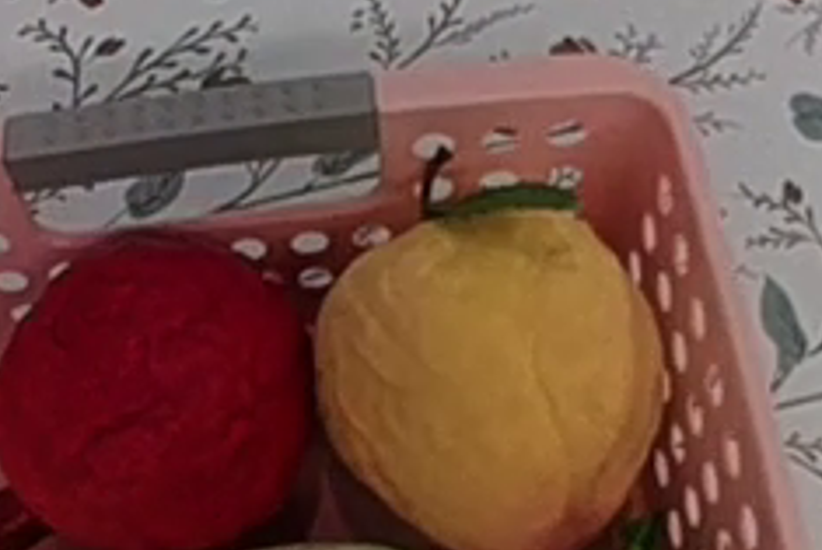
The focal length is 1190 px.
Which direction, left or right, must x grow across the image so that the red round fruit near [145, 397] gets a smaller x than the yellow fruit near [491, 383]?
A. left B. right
B. right
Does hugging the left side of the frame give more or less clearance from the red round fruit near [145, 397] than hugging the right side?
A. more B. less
B. less
